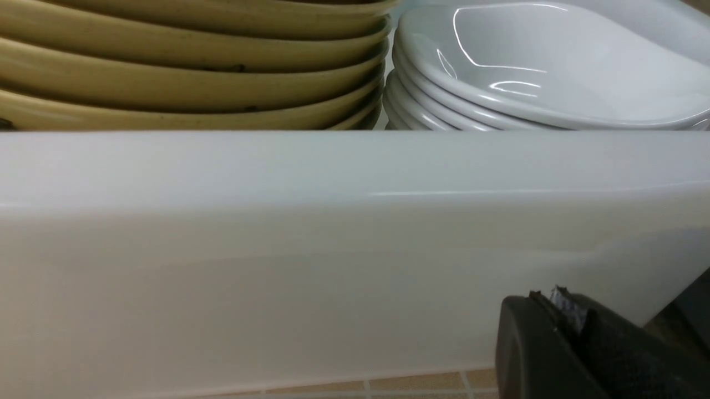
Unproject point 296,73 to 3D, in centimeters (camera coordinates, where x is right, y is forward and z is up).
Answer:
(-2.5, 20.5, 5.4)

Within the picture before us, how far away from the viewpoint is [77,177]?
115 mm

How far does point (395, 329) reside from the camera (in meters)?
0.173

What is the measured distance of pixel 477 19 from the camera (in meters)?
0.274

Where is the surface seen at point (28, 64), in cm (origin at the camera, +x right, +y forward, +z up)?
(-10.7, 16.3, 4.6)

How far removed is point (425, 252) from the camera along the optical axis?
0.454ft

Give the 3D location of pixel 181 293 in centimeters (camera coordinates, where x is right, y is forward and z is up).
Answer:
(-4.8, 13.8, -2.4)

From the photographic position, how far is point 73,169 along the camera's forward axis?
117 mm

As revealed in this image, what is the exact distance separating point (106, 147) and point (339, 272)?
0.068 meters

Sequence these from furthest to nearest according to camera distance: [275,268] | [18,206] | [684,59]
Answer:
[684,59] → [275,268] → [18,206]

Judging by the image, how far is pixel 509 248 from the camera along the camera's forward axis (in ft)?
0.461

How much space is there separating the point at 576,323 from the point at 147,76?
0.150m

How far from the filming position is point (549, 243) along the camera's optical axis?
14.1cm

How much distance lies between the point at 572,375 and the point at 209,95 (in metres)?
0.151

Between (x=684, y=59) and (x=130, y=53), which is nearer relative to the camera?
(x=130, y=53)

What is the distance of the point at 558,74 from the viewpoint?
0.862 ft

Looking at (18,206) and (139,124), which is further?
(139,124)

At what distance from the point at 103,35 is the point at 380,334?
13.4cm

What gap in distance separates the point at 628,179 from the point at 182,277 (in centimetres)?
12.2

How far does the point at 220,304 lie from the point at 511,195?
0.283ft

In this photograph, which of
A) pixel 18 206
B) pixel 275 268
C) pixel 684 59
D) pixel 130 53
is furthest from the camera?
pixel 684 59

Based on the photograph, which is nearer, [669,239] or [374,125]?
[669,239]

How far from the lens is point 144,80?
0.171m
